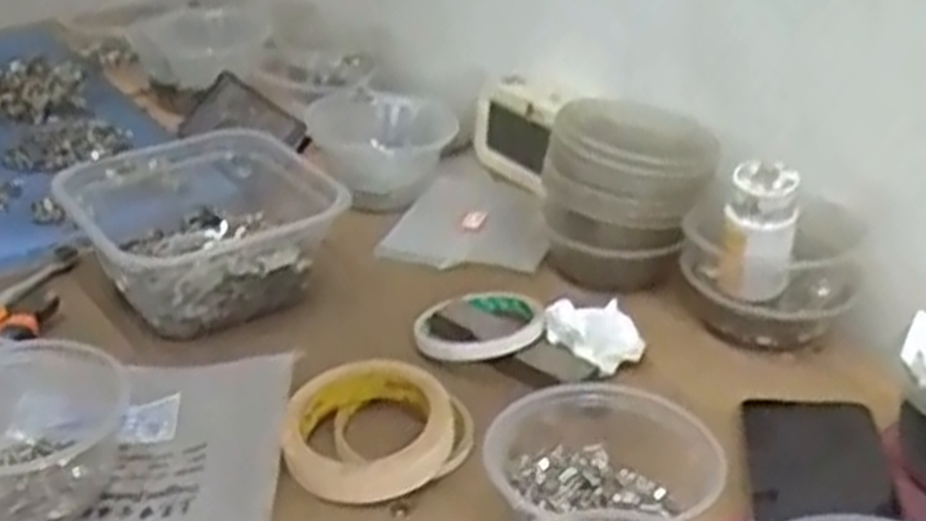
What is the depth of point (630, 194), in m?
0.74
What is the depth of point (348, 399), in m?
0.61
